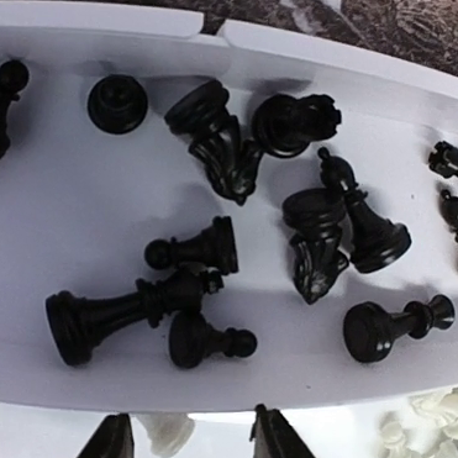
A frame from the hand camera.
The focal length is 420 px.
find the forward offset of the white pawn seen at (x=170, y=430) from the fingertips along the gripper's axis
9 mm
